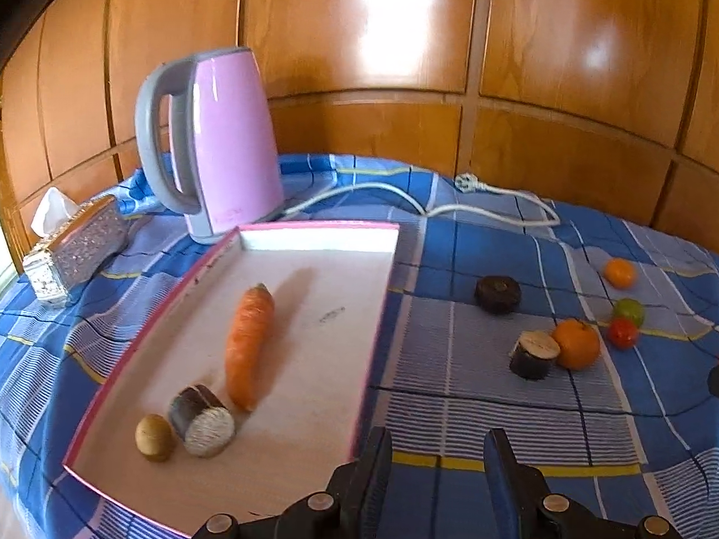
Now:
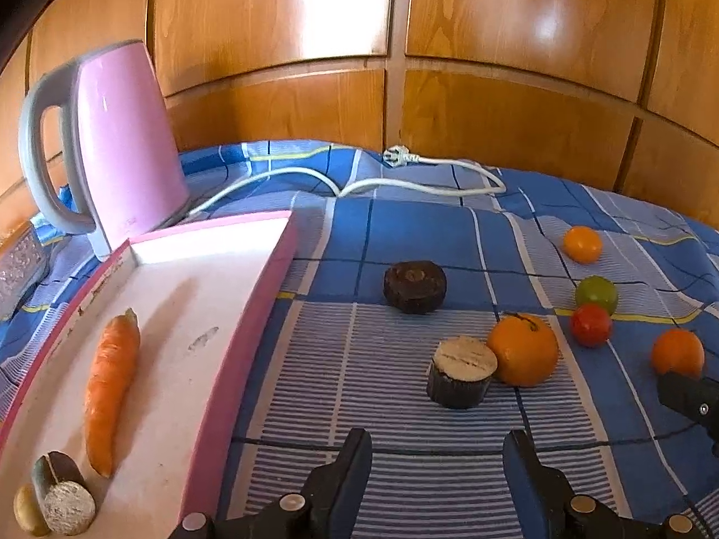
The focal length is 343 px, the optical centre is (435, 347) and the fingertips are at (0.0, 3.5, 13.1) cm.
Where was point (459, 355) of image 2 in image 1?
[536, 341]
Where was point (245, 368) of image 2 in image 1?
[379, 337]
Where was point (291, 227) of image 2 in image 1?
[399, 237]
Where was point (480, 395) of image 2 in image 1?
[546, 371]
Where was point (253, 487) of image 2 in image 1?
[389, 419]
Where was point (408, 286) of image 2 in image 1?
[496, 293]
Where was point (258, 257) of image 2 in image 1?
[373, 257]
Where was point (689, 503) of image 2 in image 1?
[690, 455]
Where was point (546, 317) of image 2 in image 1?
[590, 325]
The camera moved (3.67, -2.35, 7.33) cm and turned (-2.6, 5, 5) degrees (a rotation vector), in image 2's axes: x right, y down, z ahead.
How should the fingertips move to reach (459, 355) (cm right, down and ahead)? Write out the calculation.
Same point in image 1: (536, 341)
Lens distortion: too large to triangulate
Estimated depth ≈ 16.0 cm
Right of the camera = (x - centre x) · depth / focal length = (459 - 435) · 16.0 / 343 = 1.1 cm
Down from the camera = (y - centre y) · depth / focal length = (355 - 347) · 16.0 / 343 = 0.4 cm
From the fingertips = (right, down, depth) - fingertips = (1.1, 0.4, 16.0) - (0.0, 3.5, 13.1) = (1.1, -3.1, 2.9) cm
If I closed now, would that point be between the fingertips? no
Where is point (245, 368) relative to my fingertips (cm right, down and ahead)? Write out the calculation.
Same point in image 1: (379, 337)
Lens distortion: too large to triangulate
Estimated depth ≈ 15.4 cm
Right of the camera ≈ -9.6 cm
Down from the camera ≈ 1.1 cm
From the fingertips = (right, down, depth) - fingertips = (-9.6, 1.1, 15.4) - (0.0, 3.5, 13.1) = (-9.6, -2.4, 2.3) cm
If I closed now, would that point be between the fingertips? no
